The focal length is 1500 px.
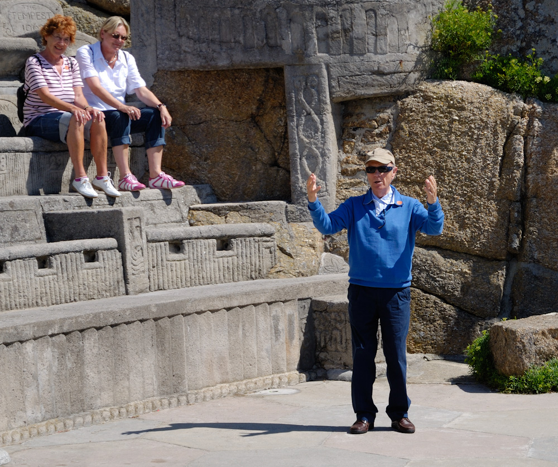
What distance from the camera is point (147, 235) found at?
32.6ft

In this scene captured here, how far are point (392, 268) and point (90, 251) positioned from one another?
8.57ft

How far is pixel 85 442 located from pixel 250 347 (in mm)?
2351

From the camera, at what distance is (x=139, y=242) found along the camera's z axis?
9.75 metres

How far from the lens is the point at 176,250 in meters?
10.3

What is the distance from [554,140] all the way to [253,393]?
379cm

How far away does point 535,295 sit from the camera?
482 inches

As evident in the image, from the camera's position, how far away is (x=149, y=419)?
8.51 m

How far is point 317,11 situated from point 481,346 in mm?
3239

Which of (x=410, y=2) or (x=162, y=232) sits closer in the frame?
(x=162, y=232)

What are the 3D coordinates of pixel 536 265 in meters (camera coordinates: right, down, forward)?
(2.10, 0.26, 12.24)

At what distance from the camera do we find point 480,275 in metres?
12.4

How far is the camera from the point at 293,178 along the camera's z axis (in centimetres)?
1229

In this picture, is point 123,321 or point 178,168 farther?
point 178,168

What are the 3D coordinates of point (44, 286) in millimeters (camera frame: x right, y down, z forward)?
(-1399, 316, 8936)

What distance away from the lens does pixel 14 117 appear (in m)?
12.0

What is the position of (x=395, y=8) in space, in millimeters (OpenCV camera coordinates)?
(932, -1802, 12012)

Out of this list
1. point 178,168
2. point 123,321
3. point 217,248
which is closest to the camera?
point 123,321

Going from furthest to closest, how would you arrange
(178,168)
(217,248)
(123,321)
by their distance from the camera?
(178,168) → (217,248) → (123,321)

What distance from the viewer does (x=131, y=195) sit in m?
10.9

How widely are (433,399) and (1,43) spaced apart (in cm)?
495

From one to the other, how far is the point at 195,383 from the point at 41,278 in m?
1.20

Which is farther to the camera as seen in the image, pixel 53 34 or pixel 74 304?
pixel 53 34
